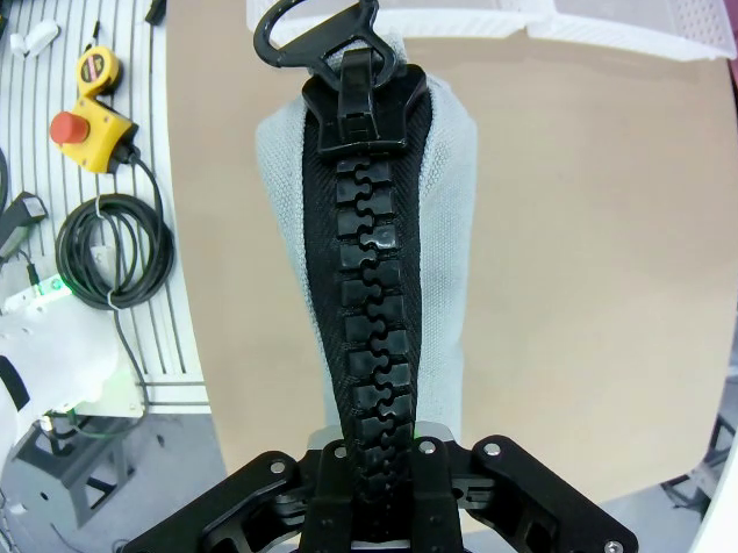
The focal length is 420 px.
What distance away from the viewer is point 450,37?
315 mm

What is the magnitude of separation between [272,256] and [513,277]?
0.682 ft

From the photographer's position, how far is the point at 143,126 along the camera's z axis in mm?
450

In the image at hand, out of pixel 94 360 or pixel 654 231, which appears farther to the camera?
pixel 94 360

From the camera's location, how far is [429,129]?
10.0 centimetres

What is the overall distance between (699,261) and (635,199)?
0.378ft

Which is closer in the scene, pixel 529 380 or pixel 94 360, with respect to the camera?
pixel 529 380

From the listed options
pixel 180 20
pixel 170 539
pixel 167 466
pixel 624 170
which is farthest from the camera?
pixel 167 466

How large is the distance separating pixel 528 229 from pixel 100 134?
0.467m

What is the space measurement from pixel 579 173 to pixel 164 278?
18.16 inches

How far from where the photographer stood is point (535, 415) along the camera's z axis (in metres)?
0.381

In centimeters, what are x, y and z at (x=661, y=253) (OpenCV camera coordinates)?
(29.3, -2.4, 35.1)

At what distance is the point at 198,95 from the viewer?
32.3 centimetres

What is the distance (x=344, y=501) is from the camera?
83 mm

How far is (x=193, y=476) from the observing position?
1.355 metres

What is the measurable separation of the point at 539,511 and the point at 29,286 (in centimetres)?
65.6

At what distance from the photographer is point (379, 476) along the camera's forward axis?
91 millimetres

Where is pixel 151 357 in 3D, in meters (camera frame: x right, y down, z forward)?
(-0.289, 0.106, 0.504)

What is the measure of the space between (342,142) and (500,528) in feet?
0.345

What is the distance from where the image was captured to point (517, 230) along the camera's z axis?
1.140ft

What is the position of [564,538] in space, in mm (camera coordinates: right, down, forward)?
(40, 53, 68)

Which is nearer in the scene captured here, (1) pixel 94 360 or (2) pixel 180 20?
(2) pixel 180 20

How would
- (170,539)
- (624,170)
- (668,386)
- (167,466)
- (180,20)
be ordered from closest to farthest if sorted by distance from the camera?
(170,539) → (180,20) → (624,170) → (668,386) → (167,466)
